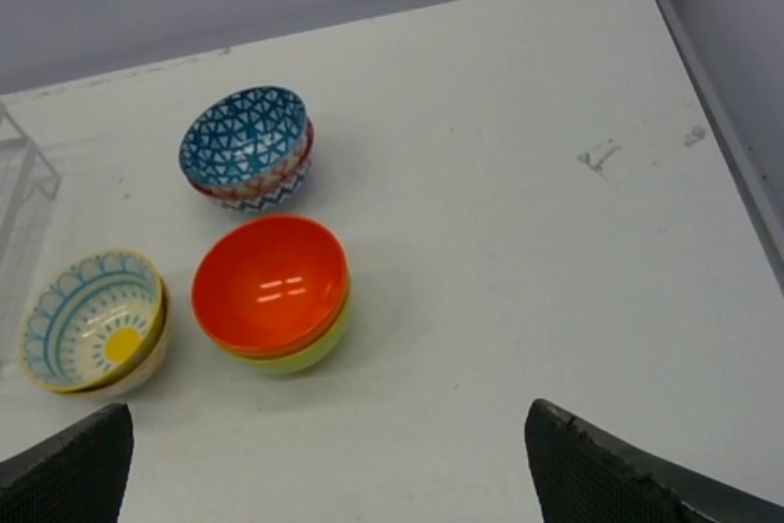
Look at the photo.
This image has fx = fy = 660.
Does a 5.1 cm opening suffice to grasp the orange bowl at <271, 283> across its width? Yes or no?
no
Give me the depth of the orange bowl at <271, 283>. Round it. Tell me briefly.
Approximately 50 cm.
